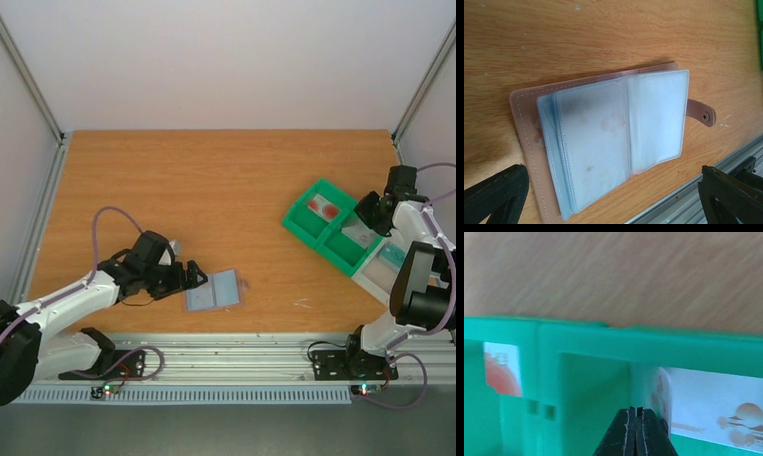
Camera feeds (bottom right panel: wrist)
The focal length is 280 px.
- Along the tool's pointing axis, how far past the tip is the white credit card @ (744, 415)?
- About 3.0 centimetres, forward only.
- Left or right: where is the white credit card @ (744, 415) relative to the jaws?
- That's right.
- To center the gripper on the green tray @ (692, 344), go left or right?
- right
